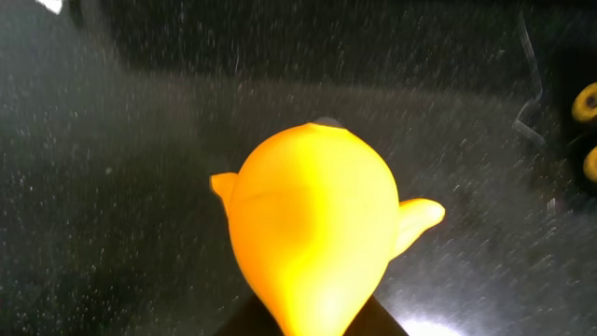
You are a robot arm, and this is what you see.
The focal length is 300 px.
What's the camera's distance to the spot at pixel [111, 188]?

20.8 cm from the camera.

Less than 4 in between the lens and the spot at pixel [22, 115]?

Nope

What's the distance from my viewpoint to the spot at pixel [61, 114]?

Roughly 22.7 cm.

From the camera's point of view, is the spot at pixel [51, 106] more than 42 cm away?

Nope

